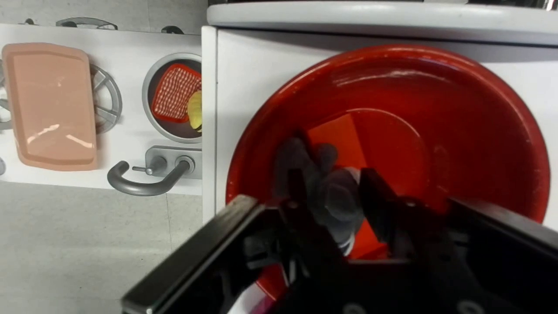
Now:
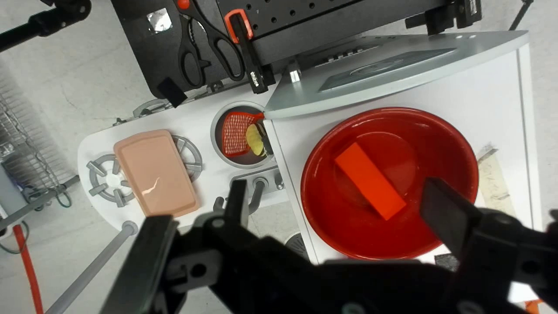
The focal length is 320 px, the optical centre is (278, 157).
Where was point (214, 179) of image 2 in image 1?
[129, 140]
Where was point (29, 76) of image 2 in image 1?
out of view
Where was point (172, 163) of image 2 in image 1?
[78, 100]
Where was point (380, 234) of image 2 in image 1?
hidden
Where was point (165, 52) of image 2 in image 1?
out of view
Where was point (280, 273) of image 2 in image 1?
on the gripper
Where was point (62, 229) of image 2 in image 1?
out of view
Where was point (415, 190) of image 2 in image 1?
hidden
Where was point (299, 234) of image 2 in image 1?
hidden
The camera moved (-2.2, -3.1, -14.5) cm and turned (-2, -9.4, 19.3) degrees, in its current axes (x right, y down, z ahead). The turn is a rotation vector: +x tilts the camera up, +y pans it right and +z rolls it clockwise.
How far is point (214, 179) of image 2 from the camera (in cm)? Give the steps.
In image 1: (129, 140)
Lens distortion: small
Without the rotation = (129, 140) rotated by (2, 9.4, -19.3) degrees = (189, 169)
Parallax in x = 189 - 214 = -25 px
Pixels from centre = 189 - 278 = -89 px
Depth = (focal length · move right - pixels from centre · move ahead) / parallax = (320 · (-2.2) - (-89) · (-14.5)) / (-25) = (-704 - 1290.5) / (-25) = -1994.5 / (-25) = 79.8 cm
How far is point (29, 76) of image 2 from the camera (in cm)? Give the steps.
In image 1: out of view, so can't triangulate
Estimated depth ≈ 123.9 cm
